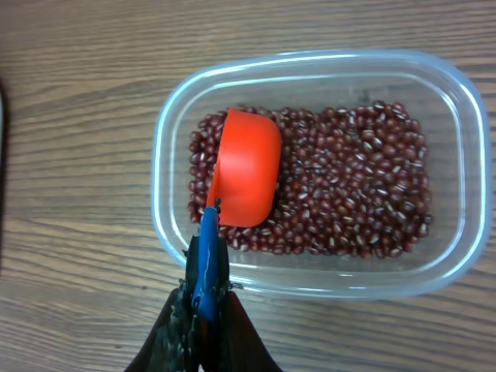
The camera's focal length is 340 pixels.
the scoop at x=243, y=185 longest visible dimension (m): 0.060
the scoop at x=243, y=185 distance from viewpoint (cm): 16.4
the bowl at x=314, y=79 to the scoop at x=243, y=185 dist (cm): 6.9
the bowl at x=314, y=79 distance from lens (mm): 177
